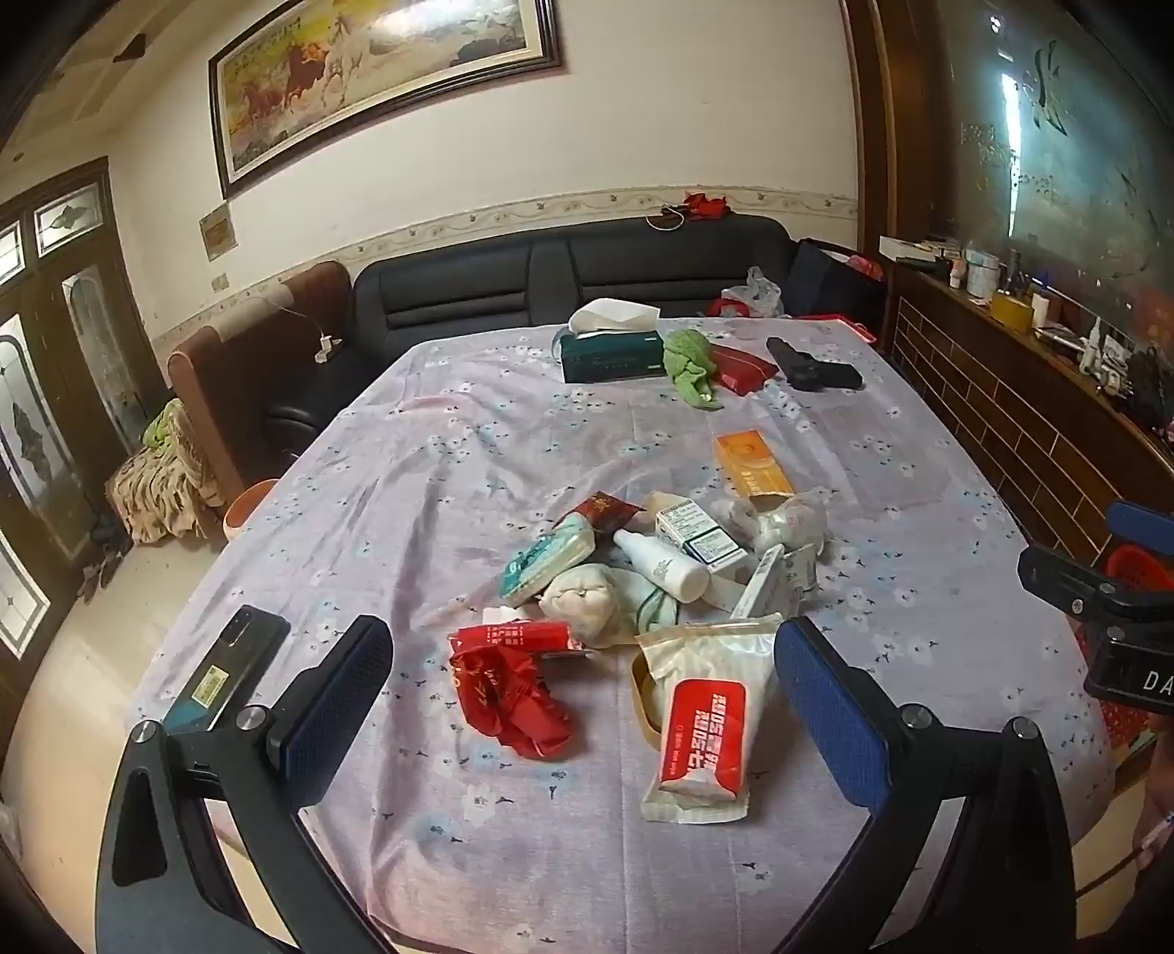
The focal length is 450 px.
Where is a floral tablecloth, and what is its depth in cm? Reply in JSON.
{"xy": [470, 469], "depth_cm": 48.6}
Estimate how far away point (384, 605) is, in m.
0.344
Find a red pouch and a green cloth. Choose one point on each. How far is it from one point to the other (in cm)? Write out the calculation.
Red pouch: pixel (742, 367), depth ≈ 57.6 cm
Green cloth: pixel (688, 364), depth ≈ 55.9 cm
Gap across the image ≈ 8.2 cm
Depth gap = 57.6 - 55.9 = 1.7 cm
Total distance = √(gap across the image² + depth gap²) = √(8.2² + 1.7²) = 8.4 cm
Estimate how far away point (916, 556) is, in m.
0.313
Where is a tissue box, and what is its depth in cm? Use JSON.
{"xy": [612, 353], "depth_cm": 59.3}
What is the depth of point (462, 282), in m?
1.562
